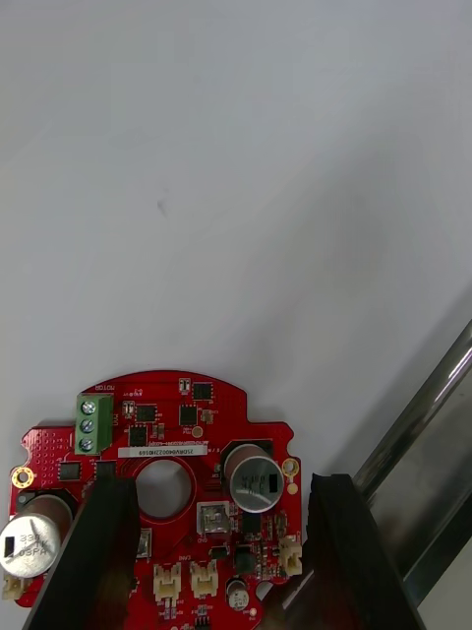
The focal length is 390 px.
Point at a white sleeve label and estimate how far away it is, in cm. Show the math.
Pixel: (166, 449)
Edges: (118, 451), (206, 449)
Size in the image = sqrt((206 - 118)^2 + (451 - 449)^2) = 88 px
True size ≈ 2.8 cm
Depth = focal length * true size / size in the image = 390 * 2.8 / 88 = 12.4 cm
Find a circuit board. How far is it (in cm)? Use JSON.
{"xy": [191, 567], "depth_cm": 11.8}
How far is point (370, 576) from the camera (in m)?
0.075
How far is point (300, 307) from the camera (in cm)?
13.4
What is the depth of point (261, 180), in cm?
13.0
